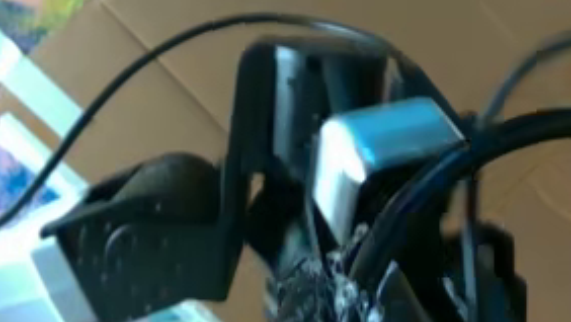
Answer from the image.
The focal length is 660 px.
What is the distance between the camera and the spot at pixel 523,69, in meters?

That's 0.901 m.

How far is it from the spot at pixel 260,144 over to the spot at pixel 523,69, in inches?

It comes to 27.8 in.

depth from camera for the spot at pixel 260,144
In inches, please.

Close to 11.9 in.

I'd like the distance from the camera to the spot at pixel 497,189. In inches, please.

Its depth is about 36.6 in.

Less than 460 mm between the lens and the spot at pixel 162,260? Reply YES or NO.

YES

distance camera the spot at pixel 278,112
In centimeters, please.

It's 29.8 cm away.

